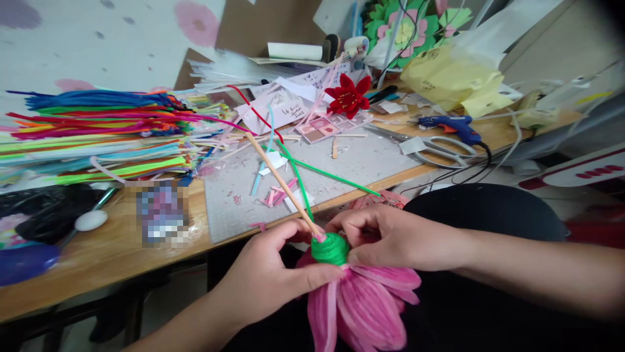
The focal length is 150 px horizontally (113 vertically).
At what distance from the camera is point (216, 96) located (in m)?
0.531

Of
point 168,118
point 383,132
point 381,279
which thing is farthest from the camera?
point 383,132

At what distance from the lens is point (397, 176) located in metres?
0.295

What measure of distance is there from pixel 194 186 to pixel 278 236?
31.1 centimetres

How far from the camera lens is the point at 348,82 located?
1.216ft

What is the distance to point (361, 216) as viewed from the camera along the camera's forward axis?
15.0cm

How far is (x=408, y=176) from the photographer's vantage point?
295 mm

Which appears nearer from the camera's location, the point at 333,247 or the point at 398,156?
the point at 333,247

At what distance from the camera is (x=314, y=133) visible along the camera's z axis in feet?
1.280

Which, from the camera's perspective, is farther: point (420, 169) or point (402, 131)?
point (402, 131)

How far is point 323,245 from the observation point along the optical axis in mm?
145

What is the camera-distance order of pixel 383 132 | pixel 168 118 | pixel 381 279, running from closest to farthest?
pixel 381 279 < pixel 168 118 < pixel 383 132

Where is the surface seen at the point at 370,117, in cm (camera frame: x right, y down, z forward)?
(15.6, -20.4, 41.1)

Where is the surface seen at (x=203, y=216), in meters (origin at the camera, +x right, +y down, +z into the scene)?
(-0.209, 0.109, 0.294)

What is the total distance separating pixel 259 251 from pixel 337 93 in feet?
1.526

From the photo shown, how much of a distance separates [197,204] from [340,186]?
29.5 cm

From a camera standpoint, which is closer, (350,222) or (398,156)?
(350,222)

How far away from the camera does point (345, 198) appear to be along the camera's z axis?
278 mm

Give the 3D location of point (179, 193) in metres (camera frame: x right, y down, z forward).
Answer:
(-0.286, 0.055, 0.328)

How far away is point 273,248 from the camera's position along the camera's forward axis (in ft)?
0.458

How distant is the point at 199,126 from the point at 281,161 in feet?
1.037

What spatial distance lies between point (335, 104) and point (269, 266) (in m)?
0.472

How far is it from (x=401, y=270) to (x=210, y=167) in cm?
42.0
